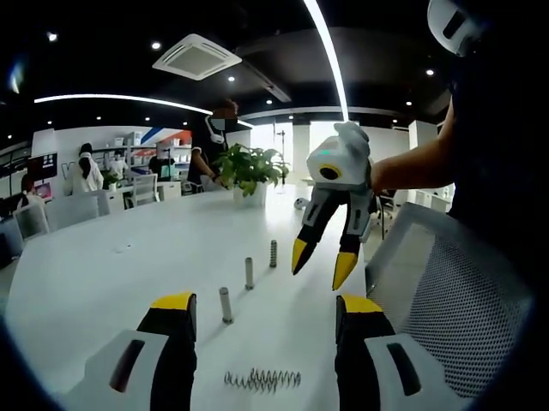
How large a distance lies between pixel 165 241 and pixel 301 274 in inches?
15.74

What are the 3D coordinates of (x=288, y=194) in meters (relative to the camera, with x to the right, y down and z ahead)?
(0.144, -0.145, 1.414)

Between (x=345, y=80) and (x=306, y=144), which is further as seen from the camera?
(x=306, y=144)

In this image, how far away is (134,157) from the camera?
12.850ft

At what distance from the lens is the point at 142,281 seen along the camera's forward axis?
0.27m

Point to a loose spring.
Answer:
[263, 377]

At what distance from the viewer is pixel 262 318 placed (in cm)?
22.7

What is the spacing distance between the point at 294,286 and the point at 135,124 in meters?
5.77

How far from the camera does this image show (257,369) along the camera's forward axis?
0.14 m

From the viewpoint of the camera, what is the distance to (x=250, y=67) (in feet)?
8.80

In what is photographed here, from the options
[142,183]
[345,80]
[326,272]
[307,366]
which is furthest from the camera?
[345,80]

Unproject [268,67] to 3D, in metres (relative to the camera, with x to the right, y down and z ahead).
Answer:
(-0.026, -2.984, 2.831)

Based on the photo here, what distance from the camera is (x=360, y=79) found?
2737mm

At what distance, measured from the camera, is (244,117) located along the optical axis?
548.2cm

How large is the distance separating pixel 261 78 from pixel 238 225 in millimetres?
3983

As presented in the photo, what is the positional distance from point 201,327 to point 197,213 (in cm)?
67.3

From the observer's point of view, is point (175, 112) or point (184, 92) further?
point (175, 112)

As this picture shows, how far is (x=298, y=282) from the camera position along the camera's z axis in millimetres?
316
